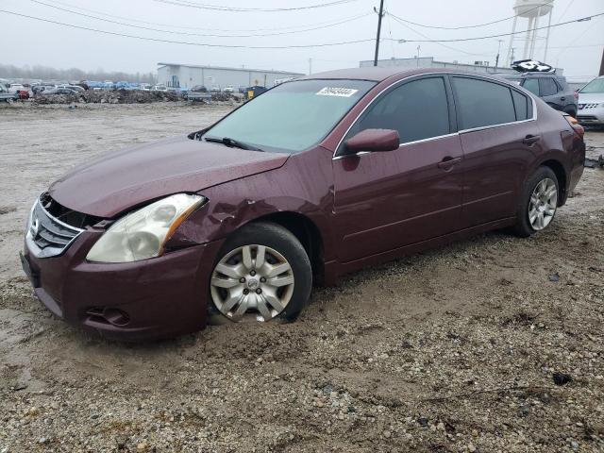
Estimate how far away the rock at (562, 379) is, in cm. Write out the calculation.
Edge pixels: (552, 377), (572, 380)
Physical span ~ 10.8 cm
Span in pixels = sqrt((572 - 552)**2 + (380 - 377)**2) = 20 px
Focal length ~ 500 px
Distance = focal length * physical span / span in pixels = 500 * 10.8 / 20 = 270.0 cm
